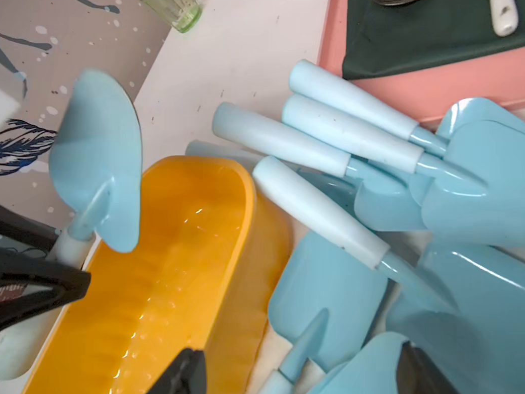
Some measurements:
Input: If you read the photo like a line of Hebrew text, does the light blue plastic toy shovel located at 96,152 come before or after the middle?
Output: After
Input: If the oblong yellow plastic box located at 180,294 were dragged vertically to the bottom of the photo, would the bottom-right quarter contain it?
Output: No
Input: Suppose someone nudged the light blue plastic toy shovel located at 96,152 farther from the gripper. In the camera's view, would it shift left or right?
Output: Left
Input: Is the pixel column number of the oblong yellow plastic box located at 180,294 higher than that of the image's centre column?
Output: No
